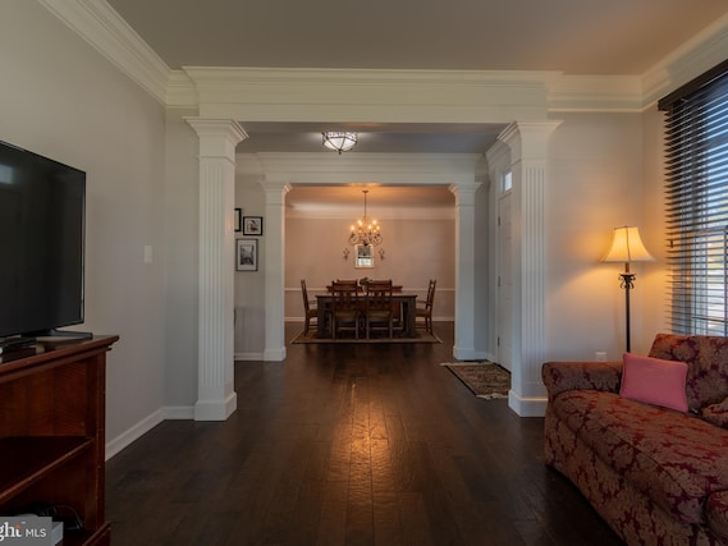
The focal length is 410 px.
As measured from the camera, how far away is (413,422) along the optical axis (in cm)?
313

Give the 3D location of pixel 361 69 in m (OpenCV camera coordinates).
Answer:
(-0.02, -1.55, 3.15)

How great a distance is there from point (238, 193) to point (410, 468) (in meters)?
4.26

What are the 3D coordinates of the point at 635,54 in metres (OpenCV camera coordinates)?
(1.94, -1.57, 2.91)

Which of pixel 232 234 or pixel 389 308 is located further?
pixel 389 308

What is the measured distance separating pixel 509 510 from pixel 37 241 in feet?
7.66

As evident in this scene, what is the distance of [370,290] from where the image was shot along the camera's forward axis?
6855mm

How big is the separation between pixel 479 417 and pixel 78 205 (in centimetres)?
295

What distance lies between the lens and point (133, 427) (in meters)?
2.85

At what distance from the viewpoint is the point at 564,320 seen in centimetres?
331

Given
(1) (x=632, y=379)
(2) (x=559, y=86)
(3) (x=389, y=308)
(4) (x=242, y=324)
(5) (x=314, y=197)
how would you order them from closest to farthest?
(1) (x=632, y=379) < (2) (x=559, y=86) < (4) (x=242, y=324) < (3) (x=389, y=308) < (5) (x=314, y=197)

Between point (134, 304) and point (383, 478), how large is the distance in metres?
2.02

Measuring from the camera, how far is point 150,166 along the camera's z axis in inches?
122

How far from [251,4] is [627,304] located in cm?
324

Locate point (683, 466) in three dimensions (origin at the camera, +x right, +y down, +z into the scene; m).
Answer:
(1.13, 0.68, 1.43)

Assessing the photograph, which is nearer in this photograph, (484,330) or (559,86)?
(559,86)

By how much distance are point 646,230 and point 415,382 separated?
2.49 meters

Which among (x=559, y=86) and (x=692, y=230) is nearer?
(x=692, y=230)

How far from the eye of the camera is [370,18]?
252 centimetres

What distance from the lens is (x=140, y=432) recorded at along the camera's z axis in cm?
292

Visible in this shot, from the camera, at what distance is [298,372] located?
473 centimetres

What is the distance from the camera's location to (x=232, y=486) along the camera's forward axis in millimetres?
2216

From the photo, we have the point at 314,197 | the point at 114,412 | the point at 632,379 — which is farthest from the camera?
the point at 314,197
